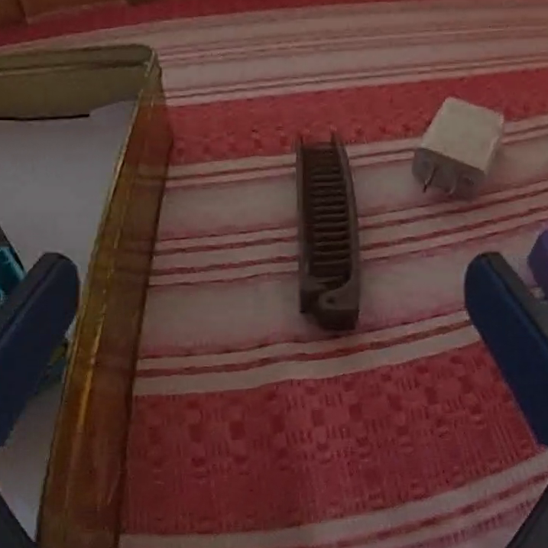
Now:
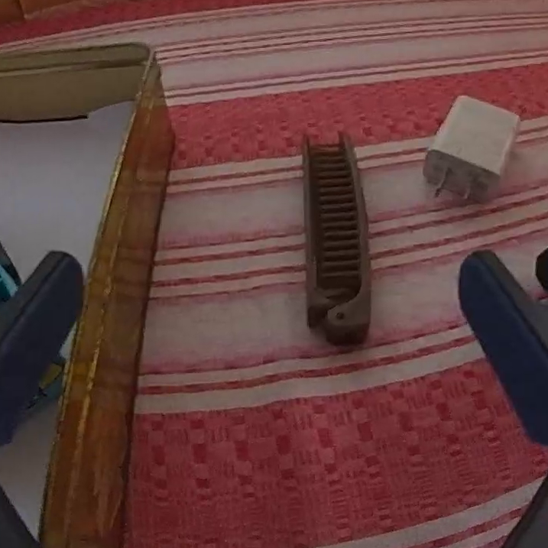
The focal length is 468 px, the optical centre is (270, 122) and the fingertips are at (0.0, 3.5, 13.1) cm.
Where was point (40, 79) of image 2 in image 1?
[43, 78]
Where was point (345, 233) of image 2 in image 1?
[335, 225]
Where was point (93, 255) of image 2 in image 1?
[96, 243]
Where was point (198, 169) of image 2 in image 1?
[196, 165]
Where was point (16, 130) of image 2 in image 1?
[20, 127]
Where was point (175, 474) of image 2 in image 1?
[171, 453]
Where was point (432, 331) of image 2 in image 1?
[419, 318]
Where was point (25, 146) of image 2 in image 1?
[28, 142]
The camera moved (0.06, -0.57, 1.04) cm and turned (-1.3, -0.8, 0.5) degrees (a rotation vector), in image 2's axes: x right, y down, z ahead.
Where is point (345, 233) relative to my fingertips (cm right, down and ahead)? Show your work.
In image 1: (335, 225)
Lens distortion: too large to triangulate
Estimated depth ≈ 17.6 cm
Right of the camera = (x - centre x) · depth / focal length = (345 - 270) · 17.6 / 468 = 2.8 cm
Down from the camera = (y - centre y) · depth / focal length = (233 - 122) · 17.6 / 468 = 4.2 cm
Offset = (right, down, depth) - fingertips = (2.8, 4.2, 17.6) - (0.0, 3.5, 13.1) = (2.8, 0.7, 4.5) cm
Would the fingertips close on that exact spot? no
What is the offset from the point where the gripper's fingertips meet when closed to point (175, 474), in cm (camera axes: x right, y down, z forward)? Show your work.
In image 1: (171, 453)
Lens distortion: too large to triangulate
Estimated depth ≈ 11.7 cm
Right of the camera ≈ -3.1 cm
Down from the camera ≈ 11.3 cm
Offset = (right, down, depth) - fingertips = (-3.1, 11.3, 11.7) - (0.0, 3.5, 13.1) = (-3.1, 7.8, -1.4) cm
Would the fingertips close on that exact spot? no
